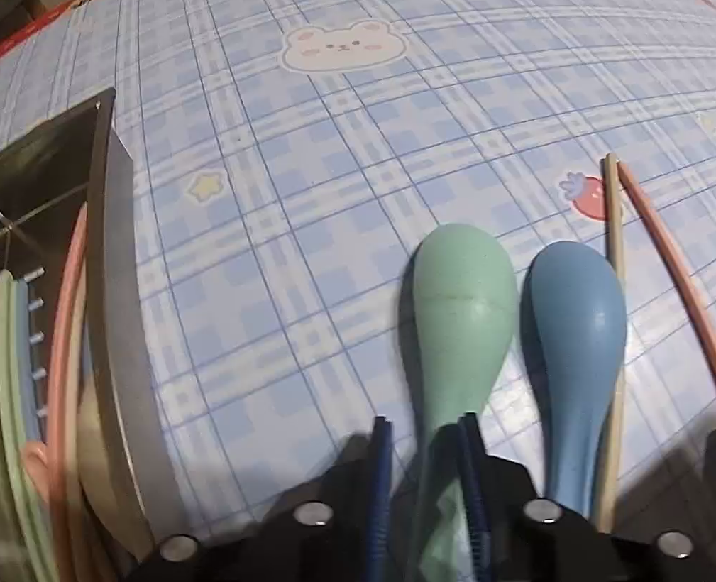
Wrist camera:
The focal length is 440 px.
the point at x=715, y=557 depth from viewpoint = 104 millimeters.
the point at x=144, y=169 z-depth = 181 millimeters.
estimated depth of the point at x=472, y=268 = 138 millimeters.
the point at x=612, y=4 distance from lens = 247 millimeters.
depth order the point at x=198, y=567 vs the point at x=615, y=270 - farther = The point at x=615, y=270.
lens-to-point at x=367, y=324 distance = 148 millimeters.
